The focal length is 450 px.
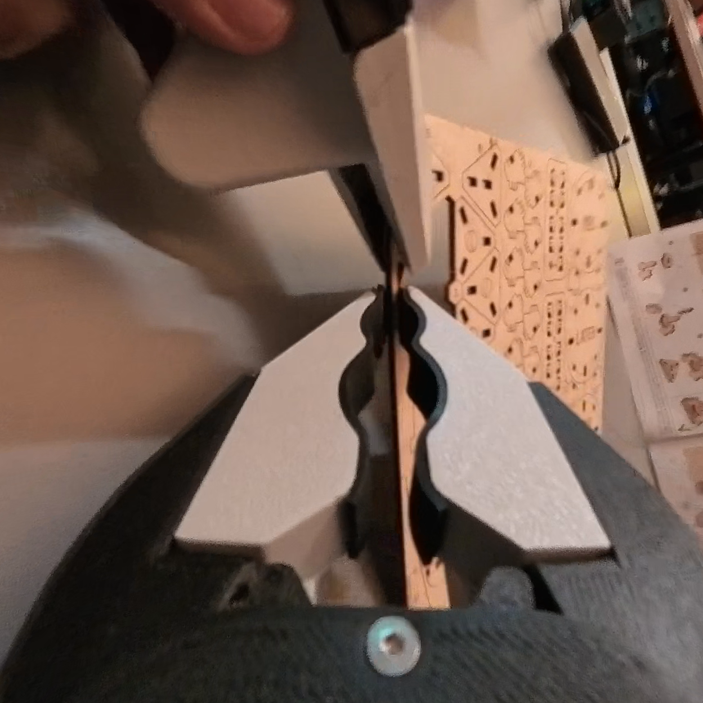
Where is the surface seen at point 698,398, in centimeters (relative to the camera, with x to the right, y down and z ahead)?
(28.7, 3.8, 34.9)

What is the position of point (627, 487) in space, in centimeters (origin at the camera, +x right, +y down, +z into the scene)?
(4.5, 2.2, 7.0)

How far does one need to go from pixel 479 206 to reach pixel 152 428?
0.406 feet

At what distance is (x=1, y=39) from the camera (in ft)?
0.308

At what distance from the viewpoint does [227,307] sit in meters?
0.144

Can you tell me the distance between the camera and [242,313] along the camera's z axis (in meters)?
0.147

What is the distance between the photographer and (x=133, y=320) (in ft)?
0.415

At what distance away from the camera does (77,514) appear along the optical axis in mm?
110

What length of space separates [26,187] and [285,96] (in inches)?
2.74

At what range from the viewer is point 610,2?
1.582 feet

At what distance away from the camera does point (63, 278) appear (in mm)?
118

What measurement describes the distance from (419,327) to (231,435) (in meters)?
0.052

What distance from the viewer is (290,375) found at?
0.319 feet

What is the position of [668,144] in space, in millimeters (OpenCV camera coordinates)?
(1236, -810, 1614)

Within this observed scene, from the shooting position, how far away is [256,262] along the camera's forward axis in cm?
15.4

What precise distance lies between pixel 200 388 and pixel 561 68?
50.9 cm

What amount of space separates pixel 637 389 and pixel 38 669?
421mm

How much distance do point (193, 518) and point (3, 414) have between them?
0.063m
